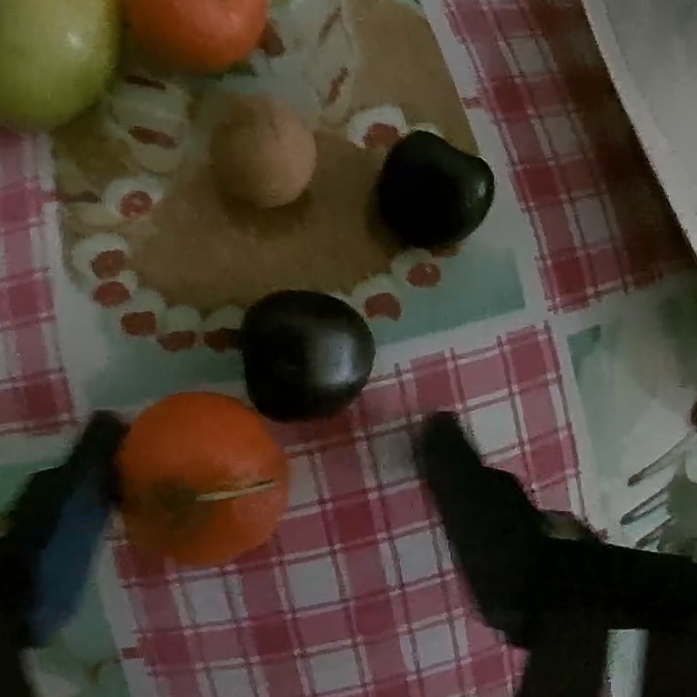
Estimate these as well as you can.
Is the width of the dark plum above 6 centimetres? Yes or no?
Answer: no
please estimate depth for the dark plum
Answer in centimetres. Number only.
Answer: 10.7
